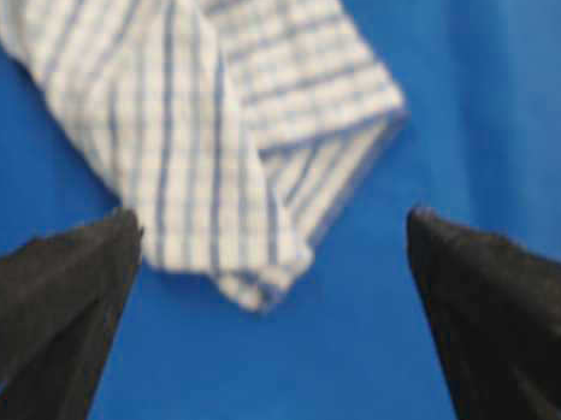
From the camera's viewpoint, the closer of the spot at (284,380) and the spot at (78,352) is the spot at (78,352).
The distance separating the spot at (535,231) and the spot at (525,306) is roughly 31.6 centimeters.
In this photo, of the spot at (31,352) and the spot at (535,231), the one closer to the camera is the spot at (31,352).
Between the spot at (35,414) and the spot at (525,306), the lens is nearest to the spot at (525,306).
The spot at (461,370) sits 13.4 centimeters from the camera.
